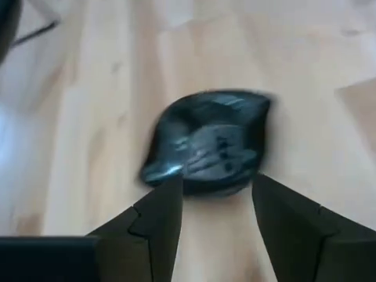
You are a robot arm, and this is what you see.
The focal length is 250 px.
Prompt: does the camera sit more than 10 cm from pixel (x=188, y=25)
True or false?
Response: true

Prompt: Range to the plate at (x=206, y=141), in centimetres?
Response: 17.8 cm

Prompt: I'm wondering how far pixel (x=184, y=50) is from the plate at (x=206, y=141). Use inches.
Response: 5.3 in

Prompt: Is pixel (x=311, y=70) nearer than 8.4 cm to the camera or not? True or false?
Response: false

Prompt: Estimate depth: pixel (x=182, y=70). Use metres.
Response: 0.259 m

